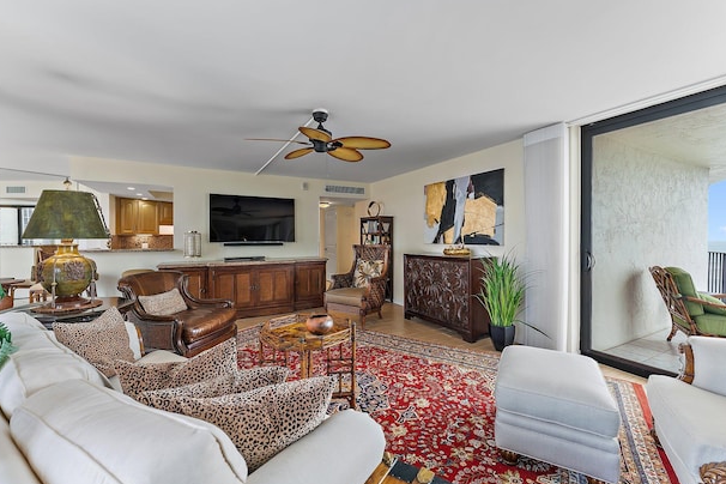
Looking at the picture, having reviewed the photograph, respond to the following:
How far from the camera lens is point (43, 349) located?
3.72 ft

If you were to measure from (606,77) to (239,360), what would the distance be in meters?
3.72

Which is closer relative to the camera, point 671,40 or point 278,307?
point 671,40

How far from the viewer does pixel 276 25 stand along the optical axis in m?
1.72

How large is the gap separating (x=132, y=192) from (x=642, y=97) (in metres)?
6.67

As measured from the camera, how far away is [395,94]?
99.7 inches

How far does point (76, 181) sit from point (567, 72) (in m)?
5.72

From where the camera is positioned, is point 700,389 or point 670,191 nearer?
point 700,389

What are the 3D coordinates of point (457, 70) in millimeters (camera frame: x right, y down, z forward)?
(620, -1135, 2169)

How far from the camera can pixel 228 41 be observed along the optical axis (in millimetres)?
1851

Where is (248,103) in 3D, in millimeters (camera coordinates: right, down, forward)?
(-933, -1130, 2696)

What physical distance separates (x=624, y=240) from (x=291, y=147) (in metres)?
3.63

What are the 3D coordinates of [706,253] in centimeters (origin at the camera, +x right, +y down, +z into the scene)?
(274, 9, 262)

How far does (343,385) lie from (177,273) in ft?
7.19

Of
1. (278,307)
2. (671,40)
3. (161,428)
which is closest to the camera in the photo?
(161,428)

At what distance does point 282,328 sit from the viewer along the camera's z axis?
253cm

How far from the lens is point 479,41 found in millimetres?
1854

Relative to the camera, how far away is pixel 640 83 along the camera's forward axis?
7.70 ft

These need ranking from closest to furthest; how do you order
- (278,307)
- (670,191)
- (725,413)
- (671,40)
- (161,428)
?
(161,428) < (725,413) < (671,40) < (670,191) < (278,307)

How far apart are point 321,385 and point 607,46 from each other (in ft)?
7.78

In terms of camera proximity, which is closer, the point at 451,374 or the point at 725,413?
the point at 725,413

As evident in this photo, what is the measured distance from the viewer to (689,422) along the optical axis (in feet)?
4.55

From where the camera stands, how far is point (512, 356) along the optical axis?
202cm
